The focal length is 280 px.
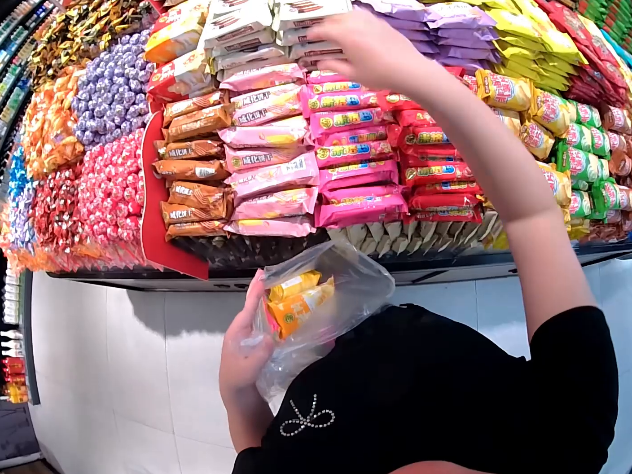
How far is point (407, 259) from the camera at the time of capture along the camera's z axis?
0.674m

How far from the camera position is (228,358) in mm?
282

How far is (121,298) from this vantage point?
1.596m

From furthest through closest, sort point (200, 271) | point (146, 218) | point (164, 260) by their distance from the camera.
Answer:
1. point (200, 271)
2. point (164, 260)
3. point (146, 218)

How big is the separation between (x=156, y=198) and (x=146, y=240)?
0.242 feet

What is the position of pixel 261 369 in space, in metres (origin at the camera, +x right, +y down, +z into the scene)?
(-0.061, 0.150, 0.283)

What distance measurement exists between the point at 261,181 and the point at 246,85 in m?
0.166

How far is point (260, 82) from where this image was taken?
0.377 metres

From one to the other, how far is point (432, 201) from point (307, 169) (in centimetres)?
18.1

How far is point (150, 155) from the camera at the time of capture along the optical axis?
38.0 cm

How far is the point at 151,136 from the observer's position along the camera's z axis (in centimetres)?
38.2

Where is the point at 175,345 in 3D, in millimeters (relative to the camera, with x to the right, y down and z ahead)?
(-849, 660, 1432)

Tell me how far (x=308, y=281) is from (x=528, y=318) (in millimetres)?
397

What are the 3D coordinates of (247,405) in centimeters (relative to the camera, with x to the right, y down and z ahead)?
(-8.6, 21.9, 30.3)

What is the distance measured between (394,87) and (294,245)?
0.333m

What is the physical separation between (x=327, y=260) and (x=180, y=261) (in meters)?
0.432

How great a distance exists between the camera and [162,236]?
42.3 cm

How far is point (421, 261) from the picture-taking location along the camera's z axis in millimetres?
689

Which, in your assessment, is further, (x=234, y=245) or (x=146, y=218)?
(x=234, y=245)

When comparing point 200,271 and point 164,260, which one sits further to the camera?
point 200,271

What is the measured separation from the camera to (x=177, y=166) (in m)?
0.389

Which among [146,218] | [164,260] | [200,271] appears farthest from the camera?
[200,271]

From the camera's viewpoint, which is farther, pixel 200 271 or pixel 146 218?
pixel 200 271
